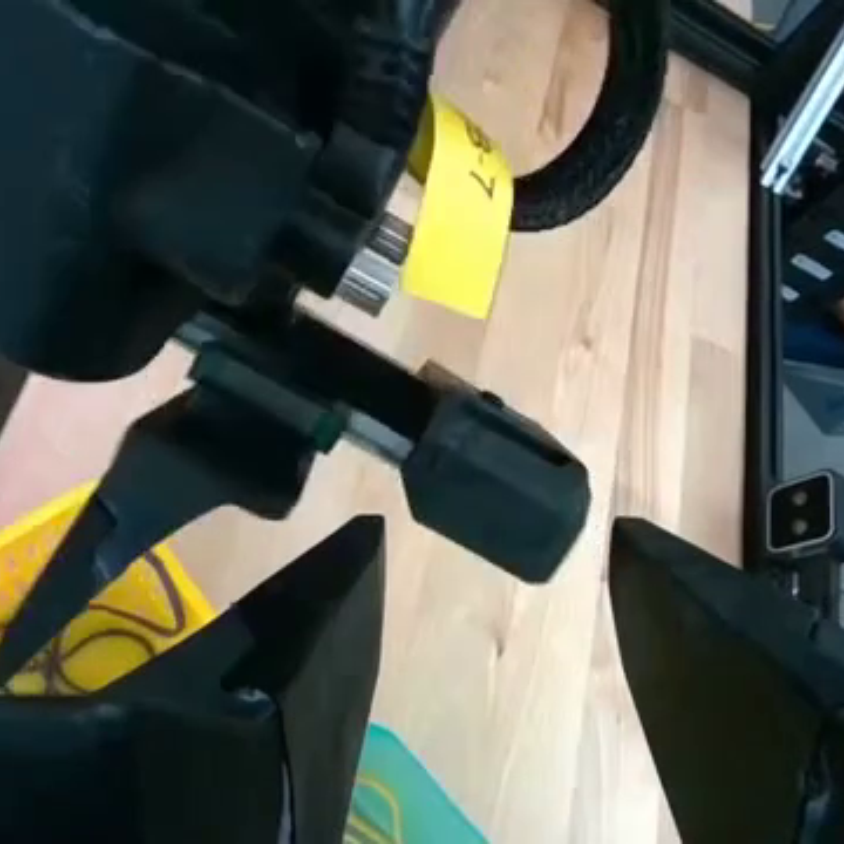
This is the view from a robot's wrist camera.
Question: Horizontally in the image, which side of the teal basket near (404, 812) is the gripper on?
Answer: right

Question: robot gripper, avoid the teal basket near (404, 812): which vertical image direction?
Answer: up

